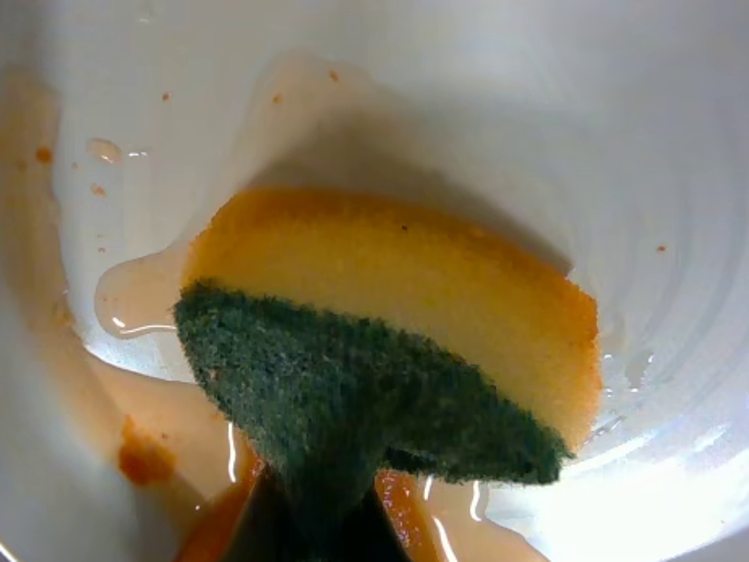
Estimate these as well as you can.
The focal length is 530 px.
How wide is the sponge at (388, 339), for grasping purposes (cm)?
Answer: About 4 cm, judging by the image.
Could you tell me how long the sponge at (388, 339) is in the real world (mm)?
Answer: Best guess, 59 mm.
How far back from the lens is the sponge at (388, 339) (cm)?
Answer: 6 cm.
